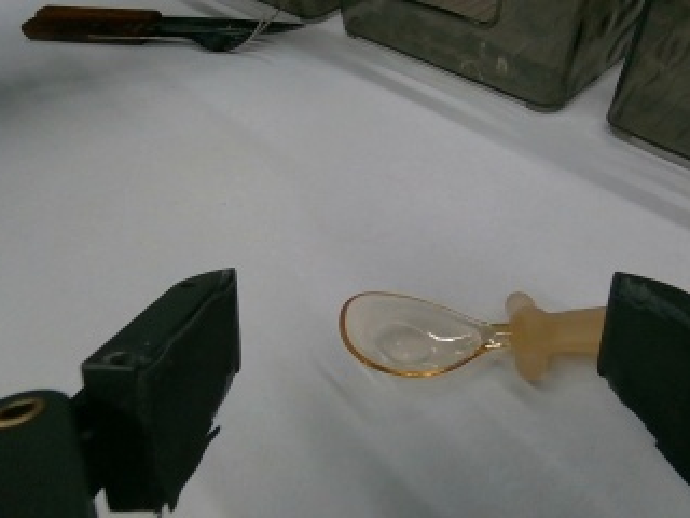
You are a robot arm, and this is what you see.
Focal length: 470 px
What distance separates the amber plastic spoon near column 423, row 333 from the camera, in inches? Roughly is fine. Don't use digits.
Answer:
Six inches.
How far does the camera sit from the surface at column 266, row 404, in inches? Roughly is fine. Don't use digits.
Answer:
Six inches.
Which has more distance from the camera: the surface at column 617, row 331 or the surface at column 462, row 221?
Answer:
The surface at column 462, row 221.
